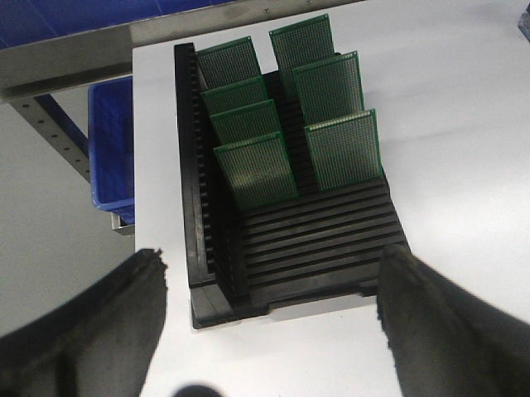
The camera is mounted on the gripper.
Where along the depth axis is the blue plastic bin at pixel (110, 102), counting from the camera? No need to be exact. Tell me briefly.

The depth of the blue plastic bin at pixel (110, 102) is 1.02m.

